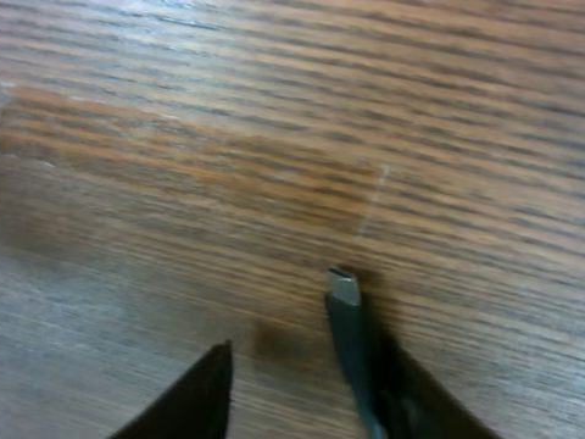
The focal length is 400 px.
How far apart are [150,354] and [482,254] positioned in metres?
0.089

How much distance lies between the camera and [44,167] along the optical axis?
0.312ft

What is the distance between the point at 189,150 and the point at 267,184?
0.018 meters

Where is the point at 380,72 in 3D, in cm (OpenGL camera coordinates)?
(1.6, 2.6, -7.0)

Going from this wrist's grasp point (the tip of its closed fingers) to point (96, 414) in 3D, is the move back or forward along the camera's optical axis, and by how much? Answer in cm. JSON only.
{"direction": "forward", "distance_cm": 3.1}

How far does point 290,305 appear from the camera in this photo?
94 mm

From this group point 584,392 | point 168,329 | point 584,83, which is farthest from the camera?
point 168,329

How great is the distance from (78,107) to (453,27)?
77 millimetres

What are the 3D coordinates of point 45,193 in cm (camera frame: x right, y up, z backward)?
(-6.0, 0.6, -9.8)

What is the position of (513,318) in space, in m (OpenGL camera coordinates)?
(0.047, -0.021, -0.082)

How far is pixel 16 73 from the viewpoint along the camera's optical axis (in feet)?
0.287

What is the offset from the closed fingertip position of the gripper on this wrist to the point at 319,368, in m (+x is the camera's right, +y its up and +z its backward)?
(0.003, -0.003, -0.004)

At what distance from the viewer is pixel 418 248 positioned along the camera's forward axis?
0.265 ft

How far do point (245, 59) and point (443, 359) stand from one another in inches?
3.05

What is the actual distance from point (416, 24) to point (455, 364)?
0.237 ft

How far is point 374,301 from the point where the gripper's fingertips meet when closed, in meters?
0.023

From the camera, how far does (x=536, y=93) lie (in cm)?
6.5

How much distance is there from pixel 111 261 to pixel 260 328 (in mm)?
41

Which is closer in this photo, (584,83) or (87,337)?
(584,83)

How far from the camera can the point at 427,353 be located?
9.0 centimetres

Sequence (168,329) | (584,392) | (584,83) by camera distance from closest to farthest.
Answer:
(584,83)
(584,392)
(168,329)

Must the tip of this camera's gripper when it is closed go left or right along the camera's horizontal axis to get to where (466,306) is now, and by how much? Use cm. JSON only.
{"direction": "right", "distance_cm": 3.3}

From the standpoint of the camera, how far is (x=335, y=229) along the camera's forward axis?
84mm

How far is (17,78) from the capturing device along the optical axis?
0.088 m

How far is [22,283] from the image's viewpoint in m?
0.111

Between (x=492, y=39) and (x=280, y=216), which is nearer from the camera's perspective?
(x=492, y=39)

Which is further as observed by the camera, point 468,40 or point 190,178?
point 190,178
